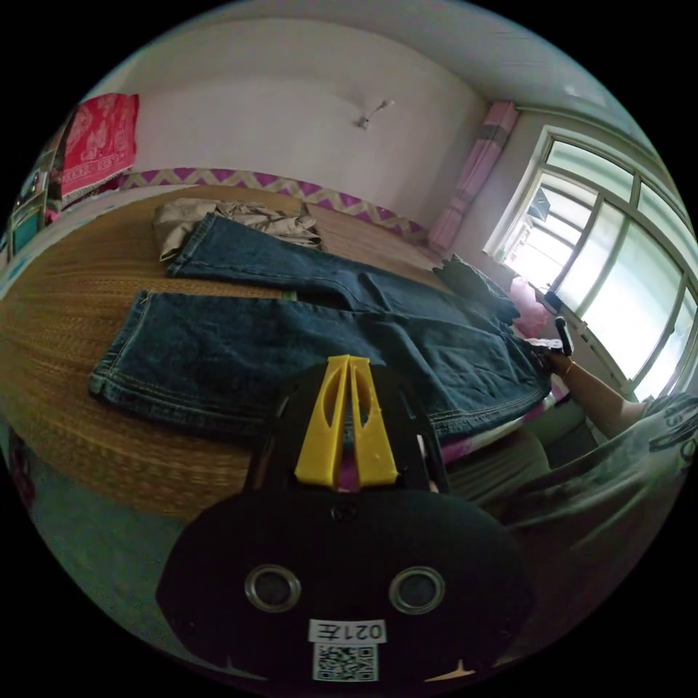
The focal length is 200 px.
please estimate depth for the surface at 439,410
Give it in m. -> The surface at 439,410 sits about 0.250 m away.
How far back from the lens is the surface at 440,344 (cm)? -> That's 39.1 cm.
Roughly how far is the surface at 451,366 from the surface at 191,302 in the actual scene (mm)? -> Straight line: 431 mm.
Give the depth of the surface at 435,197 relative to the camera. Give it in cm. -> Looks like 167.1 cm.
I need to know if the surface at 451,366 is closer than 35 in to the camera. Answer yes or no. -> yes
